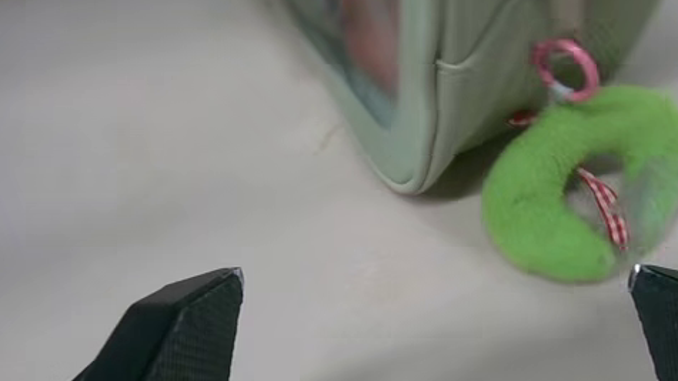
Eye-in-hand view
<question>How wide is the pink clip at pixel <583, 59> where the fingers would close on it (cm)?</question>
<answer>1.8</answer>
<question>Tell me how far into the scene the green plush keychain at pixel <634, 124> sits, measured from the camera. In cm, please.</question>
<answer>19.4</answer>
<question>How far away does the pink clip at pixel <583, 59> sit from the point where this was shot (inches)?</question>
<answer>6.8</answer>
